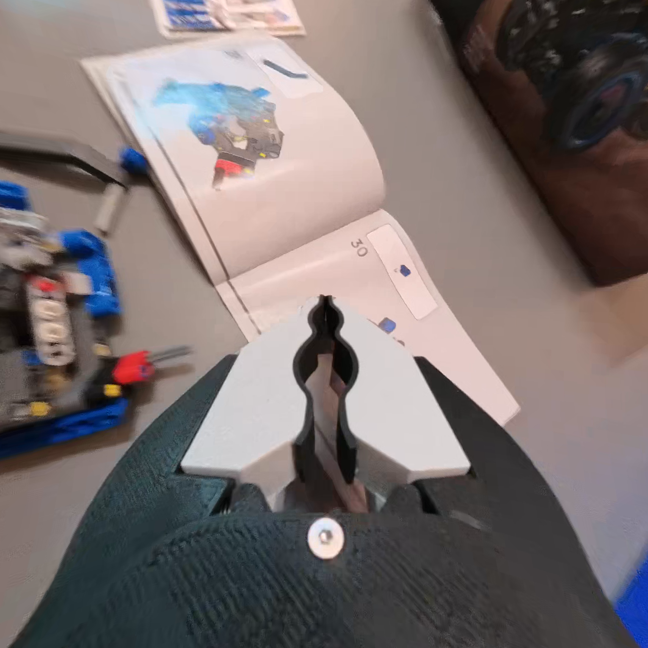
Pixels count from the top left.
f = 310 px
1. Depth to the surface at (x=498, y=460), please. Tell me briefly.
Around 2.6 inches.
2. Of the two, the surface at (x=11, y=291) and the instruction booklet at pixel (x=316, y=182), which is closest to the camera? Tell me briefly.
Looks like the surface at (x=11, y=291).
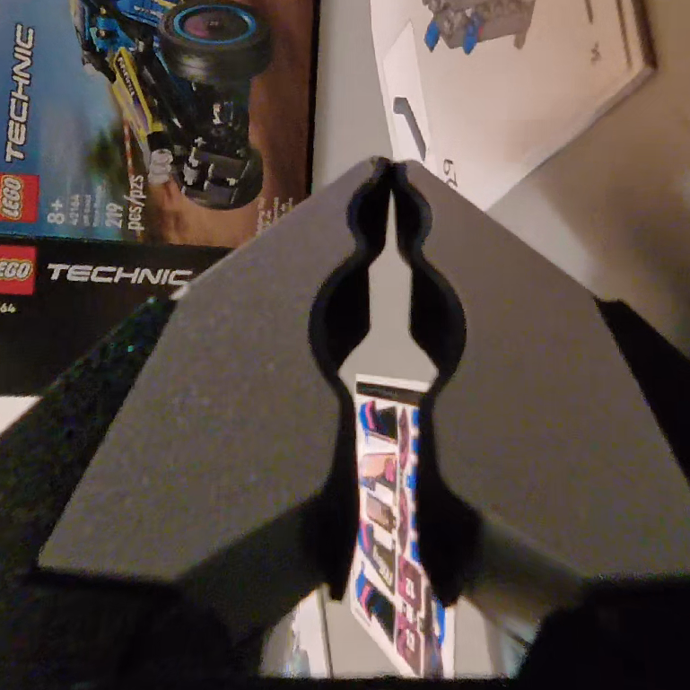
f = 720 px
3. Depth to the surface at (x=187, y=179), please. Tell me briefly.
Around 12.7 inches.
4. Of the two, the surface at (x=353, y=105) and the surface at (x=183, y=251), which is closest to the camera? Tell me briefly.
Looks like the surface at (x=353, y=105).
